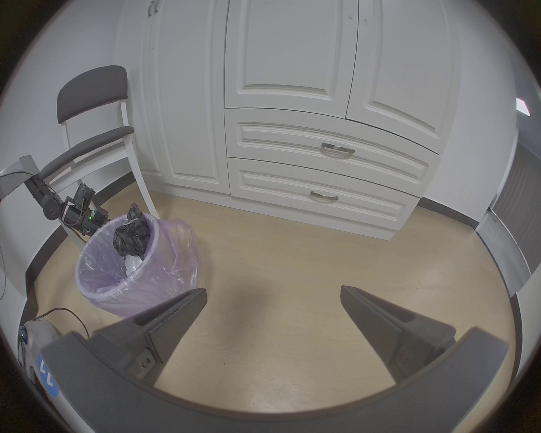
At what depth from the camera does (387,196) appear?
46.6 cm

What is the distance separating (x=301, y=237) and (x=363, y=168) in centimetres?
35.3

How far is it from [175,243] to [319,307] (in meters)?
0.42

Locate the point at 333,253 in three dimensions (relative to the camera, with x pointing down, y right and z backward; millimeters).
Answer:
(145, 246, -537)

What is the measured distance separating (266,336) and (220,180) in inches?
23.64

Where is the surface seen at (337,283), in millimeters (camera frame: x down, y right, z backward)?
(224, 227, -439)

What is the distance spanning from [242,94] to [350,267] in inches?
27.99

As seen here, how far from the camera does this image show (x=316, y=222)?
641 millimetres

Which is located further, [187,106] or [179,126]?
[179,126]

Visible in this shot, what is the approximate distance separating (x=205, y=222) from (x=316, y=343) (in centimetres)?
61.6

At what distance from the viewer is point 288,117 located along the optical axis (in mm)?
406

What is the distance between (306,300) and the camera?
395 millimetres

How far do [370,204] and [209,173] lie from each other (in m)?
0.69

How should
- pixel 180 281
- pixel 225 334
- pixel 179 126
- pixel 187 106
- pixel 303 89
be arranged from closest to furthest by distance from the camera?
pixel 180 281
pixel 225 334
pixel 303 89
pixel 187 106
pixel 179 126

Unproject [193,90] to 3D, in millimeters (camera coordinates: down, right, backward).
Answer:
(-467, -287, -396)

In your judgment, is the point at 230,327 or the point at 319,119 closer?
the point at 230,327

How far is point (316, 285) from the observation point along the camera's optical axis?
0.43m

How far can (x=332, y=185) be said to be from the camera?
0.51 m

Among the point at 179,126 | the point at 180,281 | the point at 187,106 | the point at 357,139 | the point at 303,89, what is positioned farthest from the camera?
the point at 179,126

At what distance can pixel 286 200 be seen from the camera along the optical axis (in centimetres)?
60.1

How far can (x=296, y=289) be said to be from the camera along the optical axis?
1.386ft

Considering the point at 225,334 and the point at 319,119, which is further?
the point at 319,119

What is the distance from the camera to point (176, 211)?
679 mm
